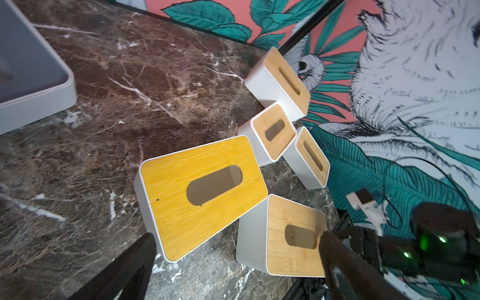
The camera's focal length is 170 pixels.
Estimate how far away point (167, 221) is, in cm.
21.4
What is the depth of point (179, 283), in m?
0.283
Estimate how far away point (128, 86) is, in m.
0.329
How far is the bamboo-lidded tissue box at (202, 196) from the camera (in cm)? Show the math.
True size ~ 12.5 cm
Endpoints: (184, 150), (216, 233)
Size in the image = sqrt((216 - 184)**2 + (233 - 150)**2) = 89 px
Depth = focal length * true size / size in the image = 170 * 12.5 / 89 = 23.9 cm
